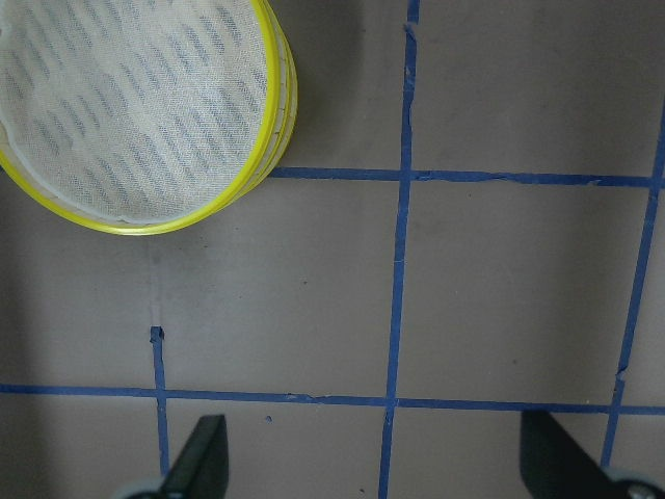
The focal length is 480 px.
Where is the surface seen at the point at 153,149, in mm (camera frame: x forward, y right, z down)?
(368, -138, -78)

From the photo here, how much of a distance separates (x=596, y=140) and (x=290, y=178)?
28.7 cm

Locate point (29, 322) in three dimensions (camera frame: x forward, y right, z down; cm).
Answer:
(50.2, -31.8, 7.5)

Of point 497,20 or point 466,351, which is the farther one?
point 466,351

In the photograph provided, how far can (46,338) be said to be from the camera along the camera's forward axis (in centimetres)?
50.6

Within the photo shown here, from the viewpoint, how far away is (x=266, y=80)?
13.53 inches

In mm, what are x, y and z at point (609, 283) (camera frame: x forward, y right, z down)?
(476, 272, 32)

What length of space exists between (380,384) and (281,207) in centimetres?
21.2

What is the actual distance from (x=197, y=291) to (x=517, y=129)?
1.137 feet

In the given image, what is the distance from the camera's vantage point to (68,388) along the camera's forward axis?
518mm

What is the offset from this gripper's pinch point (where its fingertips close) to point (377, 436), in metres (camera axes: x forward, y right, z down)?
(0.361, 0.035, 0.142)

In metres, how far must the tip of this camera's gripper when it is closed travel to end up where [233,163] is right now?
0.26

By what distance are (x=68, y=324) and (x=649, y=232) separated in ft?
1.94

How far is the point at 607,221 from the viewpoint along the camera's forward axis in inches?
18.20

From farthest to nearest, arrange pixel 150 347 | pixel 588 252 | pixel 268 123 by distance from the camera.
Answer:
pixel 150 347, pixel 588 252, pixel 268 123

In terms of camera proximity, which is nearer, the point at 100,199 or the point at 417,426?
the point at 100,199

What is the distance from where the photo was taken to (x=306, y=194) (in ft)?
1.52

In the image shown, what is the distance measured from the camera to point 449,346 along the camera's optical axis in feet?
1.63

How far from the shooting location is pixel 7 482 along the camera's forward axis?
543 millimetres

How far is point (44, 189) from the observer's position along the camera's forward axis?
1.178ft

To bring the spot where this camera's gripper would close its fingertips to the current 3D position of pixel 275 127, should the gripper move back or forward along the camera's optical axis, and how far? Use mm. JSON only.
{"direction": "forward", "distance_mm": 185}

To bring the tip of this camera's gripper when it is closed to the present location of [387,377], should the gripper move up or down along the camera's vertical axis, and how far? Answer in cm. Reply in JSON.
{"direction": "down", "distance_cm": 7.5}

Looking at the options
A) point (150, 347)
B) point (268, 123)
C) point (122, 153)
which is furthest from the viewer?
point (150, 347)

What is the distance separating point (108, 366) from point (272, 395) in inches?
6.96

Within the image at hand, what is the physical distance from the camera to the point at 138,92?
0.36 m

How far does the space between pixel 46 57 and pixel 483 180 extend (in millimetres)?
373

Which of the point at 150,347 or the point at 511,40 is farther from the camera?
the point at 150,347
